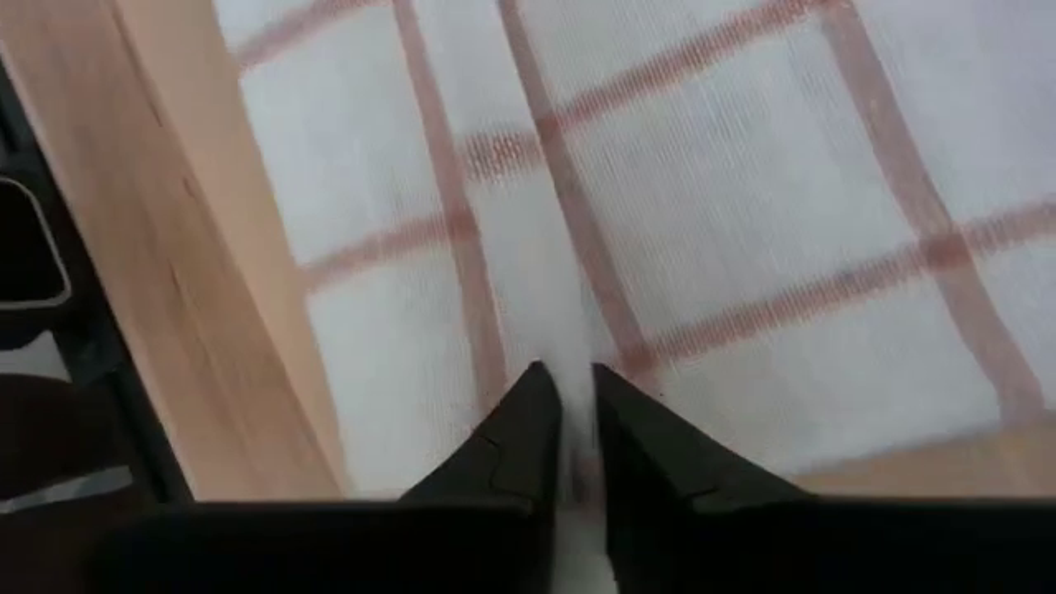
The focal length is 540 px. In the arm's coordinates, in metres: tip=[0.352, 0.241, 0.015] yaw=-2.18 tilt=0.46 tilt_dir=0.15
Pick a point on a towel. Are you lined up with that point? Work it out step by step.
Towel: pixel (570, 350)
Going straight down, the gripper lands at: (596, 373)
Offset right in the image: about -0.006 m
Offset up in the image: about 0.005 m
Image right, in the arm's axes = (cos(yaw), sin(yaw)) = (cos(-2.18), sin(-2.18)) = (-0.572, -0.820)
Image up, in the arm's axes = (-sin(yaw), cos(yaw)) = (0.820, -0.572)
Move = offset right * image right + offset up * image up = -0.006 * (-0.572, -0.820) + 0.005 * (0.820, -0.572) = (0.008, 0.002) m
New position = tip + move = (0.352, 0.241) + (0.008, 0.002) = (0.360, 0.243) m
Length of the move = sqrt(0.008^2 + 0.002^2) = 0.008 m
Lined up (within 0.02 m)? 0.008 < 0.02, so yes
